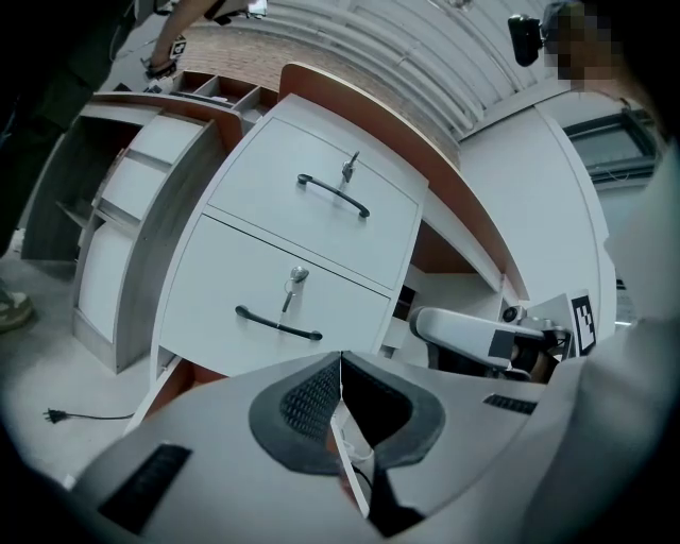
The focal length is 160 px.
Checking pixel (273, 251) against pixel (446, 261), the one with less depth is pixel (273, 251).
Checking pixel (360, 198) against pixel (275, 171), the one with less depth is pixel (275, 171).
Checking pixel (270, 362) against pixel (325, 389), the one with less depth is pixel (325, 389).
The real-world distance between pixel (446, 261) and pixel (328, 185) is approximately 24 inches.
The range from the camera to pixel (328, 185) is 9 inches.
The distance from pixel (325, 389) to pixel (360, 198) is 10 inches.
The segment joining pixel (270, 362) and pixel (273, 251) has a length of 6 inches.
